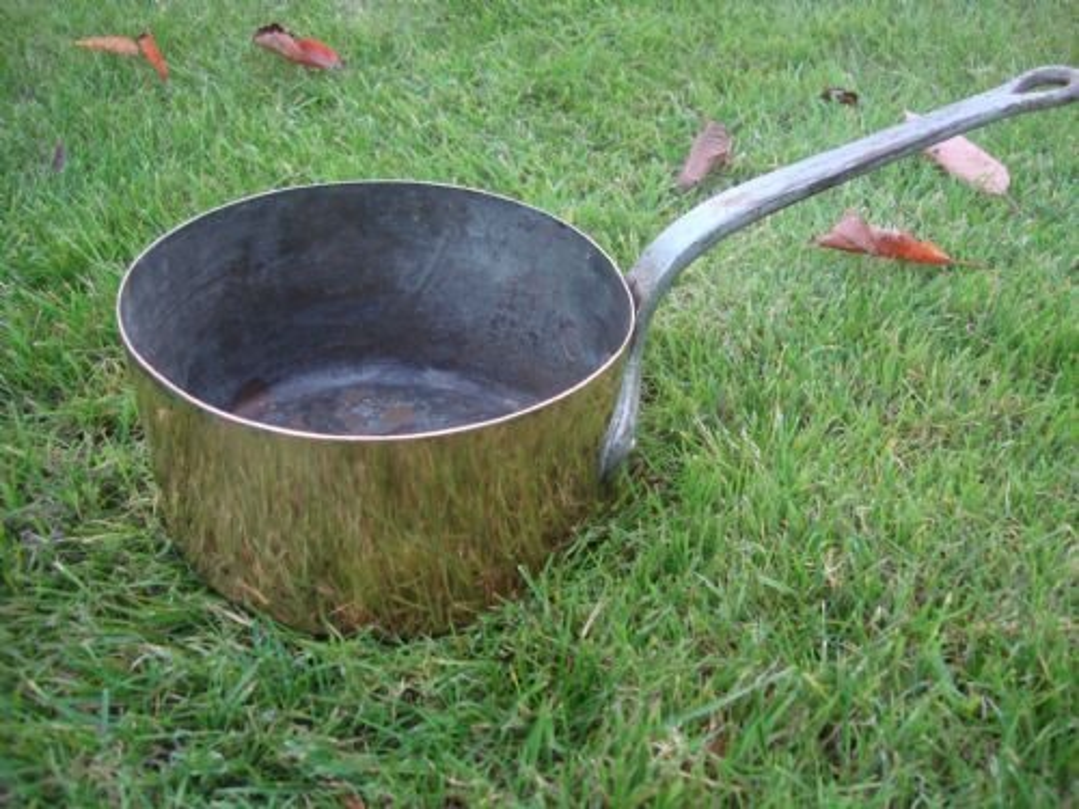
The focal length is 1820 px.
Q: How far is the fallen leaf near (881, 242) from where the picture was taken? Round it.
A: ~89 cm
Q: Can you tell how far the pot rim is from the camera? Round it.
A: ~62 cm
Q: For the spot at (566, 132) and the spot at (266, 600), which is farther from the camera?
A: The spot at (566, 132)
